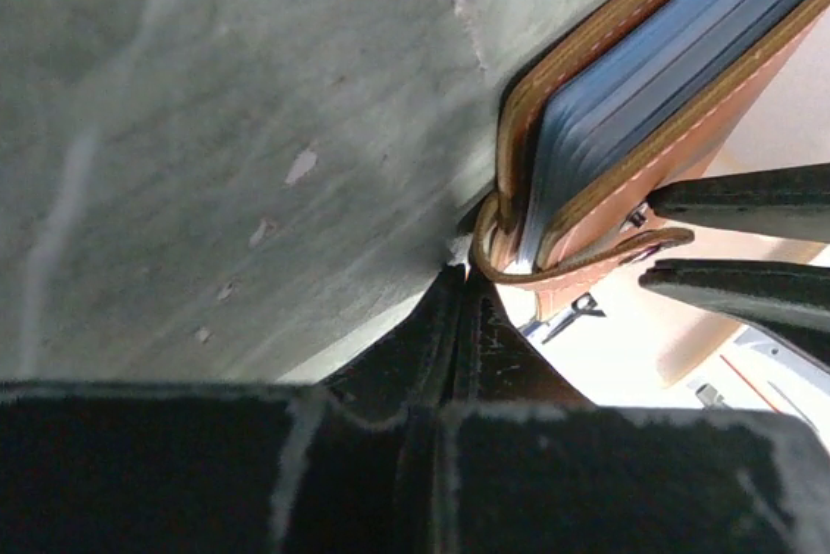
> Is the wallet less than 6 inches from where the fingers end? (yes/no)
Yes
